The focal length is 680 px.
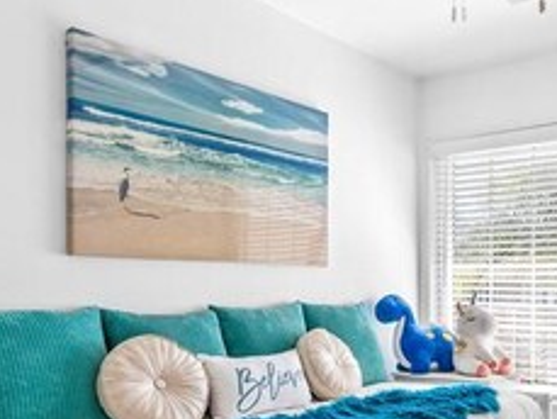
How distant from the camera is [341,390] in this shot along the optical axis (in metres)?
2.94

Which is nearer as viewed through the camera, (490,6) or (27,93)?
(27,93)

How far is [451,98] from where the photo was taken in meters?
4.20

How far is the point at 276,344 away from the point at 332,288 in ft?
2.36

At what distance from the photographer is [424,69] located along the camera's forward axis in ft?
13.8

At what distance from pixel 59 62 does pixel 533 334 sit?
2.61m

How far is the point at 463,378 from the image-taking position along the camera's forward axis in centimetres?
328

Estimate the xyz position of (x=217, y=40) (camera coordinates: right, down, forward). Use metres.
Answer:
(-0.22, -0.71, 3.29)

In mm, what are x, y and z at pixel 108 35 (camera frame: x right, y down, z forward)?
(-585, -622, 2952)

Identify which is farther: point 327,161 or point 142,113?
point 327,161

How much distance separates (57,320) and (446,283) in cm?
236

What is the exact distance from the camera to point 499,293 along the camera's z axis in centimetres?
384

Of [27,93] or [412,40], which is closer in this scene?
[27,93]

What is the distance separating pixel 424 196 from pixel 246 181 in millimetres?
1401

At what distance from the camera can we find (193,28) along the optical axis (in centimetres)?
321

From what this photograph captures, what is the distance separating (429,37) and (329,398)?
1.98m

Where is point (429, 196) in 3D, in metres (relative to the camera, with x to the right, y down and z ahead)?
(0.94, -0.09, 4.21)

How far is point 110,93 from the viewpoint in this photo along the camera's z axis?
289 cm

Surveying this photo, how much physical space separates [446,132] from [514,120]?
461mm

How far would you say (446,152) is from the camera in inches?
164

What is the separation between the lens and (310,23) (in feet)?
12.1
